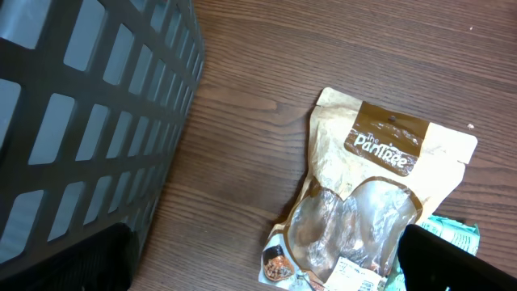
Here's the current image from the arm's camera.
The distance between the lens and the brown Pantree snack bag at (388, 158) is 26 cm.
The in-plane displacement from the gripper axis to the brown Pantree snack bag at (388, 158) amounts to 13 cm right and 5 cm down.
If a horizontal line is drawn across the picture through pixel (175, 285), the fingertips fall above it.
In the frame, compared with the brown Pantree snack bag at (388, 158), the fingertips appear lower.
